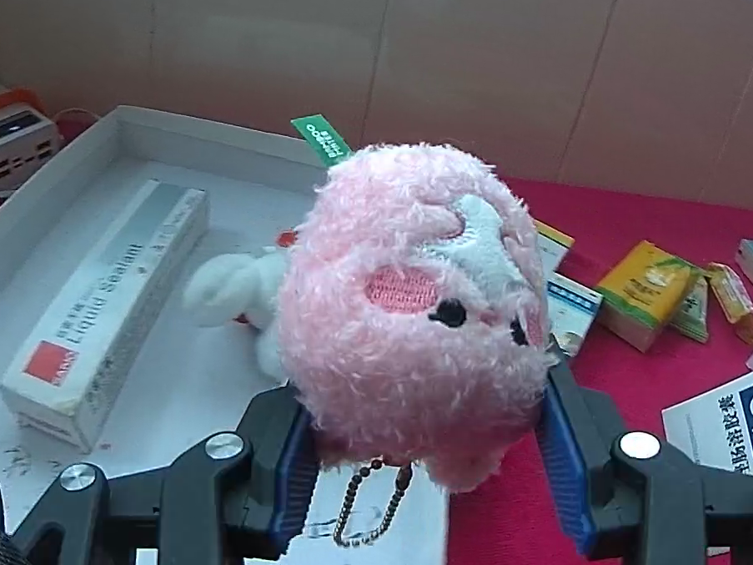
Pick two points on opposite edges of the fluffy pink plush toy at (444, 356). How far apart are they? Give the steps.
True size ≈ 6.0 cm
Edge pixels: (313, 208), (516, 438)
Size in pixels = √((516 − 313)² + (438 − 208)²) = 307 px
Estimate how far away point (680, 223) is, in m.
0.49
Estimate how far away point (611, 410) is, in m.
0.09
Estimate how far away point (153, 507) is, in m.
0.07
